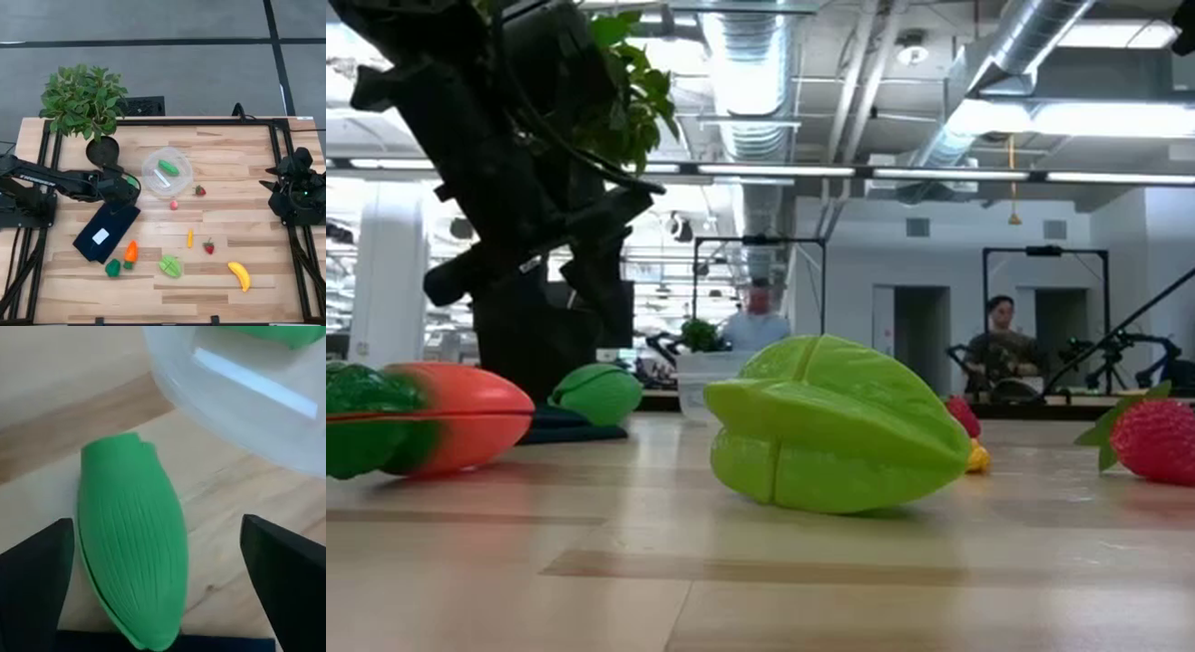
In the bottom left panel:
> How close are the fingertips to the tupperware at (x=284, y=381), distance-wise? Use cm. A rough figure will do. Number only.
16
